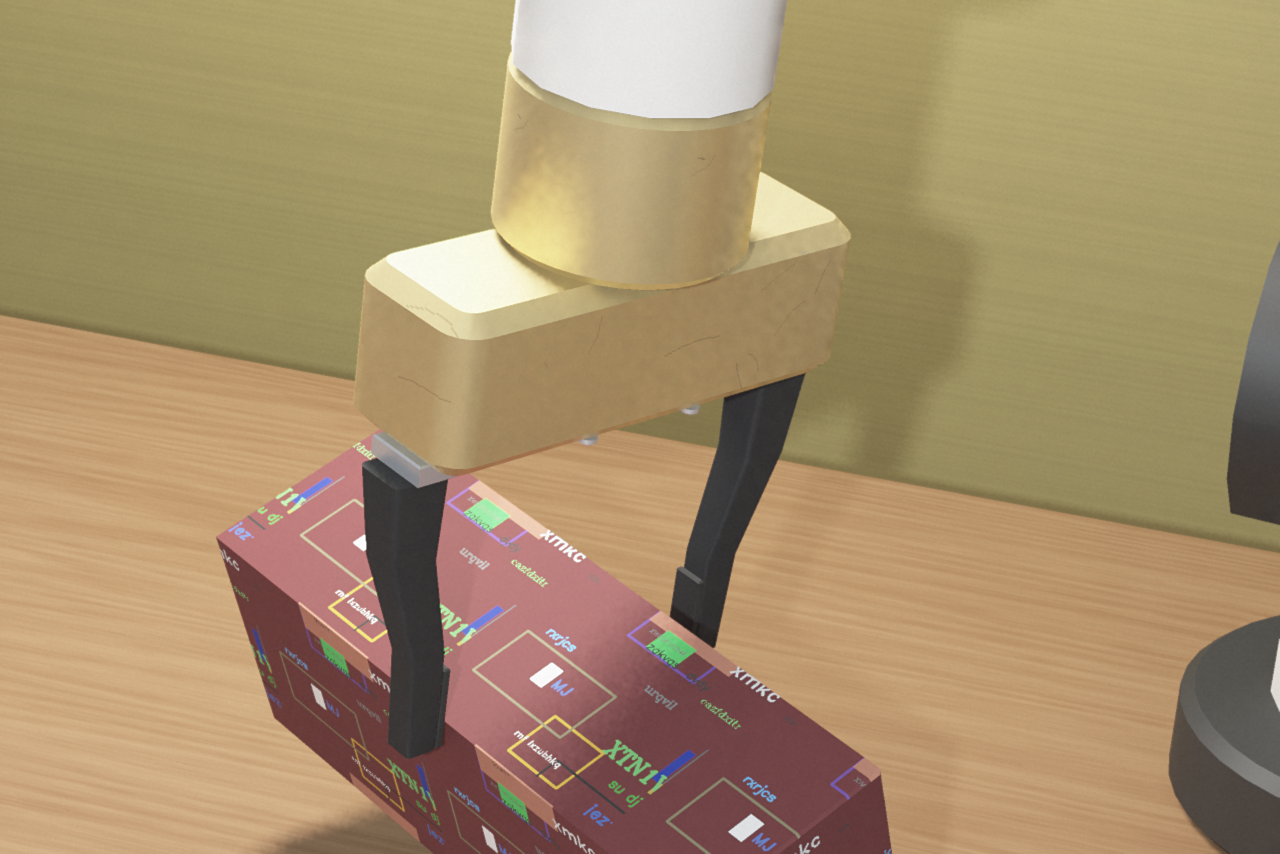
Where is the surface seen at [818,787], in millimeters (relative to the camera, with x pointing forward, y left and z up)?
(781, -44, -89)

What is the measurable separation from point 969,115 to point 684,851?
0.583 metres

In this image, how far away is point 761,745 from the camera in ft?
2.605

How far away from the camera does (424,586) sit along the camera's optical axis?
78.6cm

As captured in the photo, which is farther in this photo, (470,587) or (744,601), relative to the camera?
(744,601)

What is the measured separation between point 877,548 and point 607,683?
0.332 metres

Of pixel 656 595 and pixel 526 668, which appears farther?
pixel 656 595

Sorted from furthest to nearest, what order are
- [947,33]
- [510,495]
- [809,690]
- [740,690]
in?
1. [947,33]
2. [510,495]
3. [809,690]
4. [740,690]

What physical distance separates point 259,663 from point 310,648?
0.158 ft

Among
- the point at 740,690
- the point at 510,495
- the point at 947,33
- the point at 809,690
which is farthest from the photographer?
the point at 947,33

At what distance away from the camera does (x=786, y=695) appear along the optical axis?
1037 mm

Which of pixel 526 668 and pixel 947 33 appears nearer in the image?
pixel 526 668

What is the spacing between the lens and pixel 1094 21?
4.138 ft

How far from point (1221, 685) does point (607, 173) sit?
1.120 ft

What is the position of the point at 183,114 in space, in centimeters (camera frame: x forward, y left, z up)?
(139.8, 20.1, 13.8)

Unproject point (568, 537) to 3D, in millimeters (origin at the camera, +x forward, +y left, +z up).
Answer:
(1128, 25, -39)

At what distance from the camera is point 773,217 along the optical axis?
80.7 centimetres

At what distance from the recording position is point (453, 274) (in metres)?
0.755

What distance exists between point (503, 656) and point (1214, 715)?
25.7cm

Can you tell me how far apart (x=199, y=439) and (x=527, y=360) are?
1.485 feet

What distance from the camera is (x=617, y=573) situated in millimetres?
1106

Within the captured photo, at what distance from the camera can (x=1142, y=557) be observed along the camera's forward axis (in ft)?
3.746

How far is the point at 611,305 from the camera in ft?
2.498
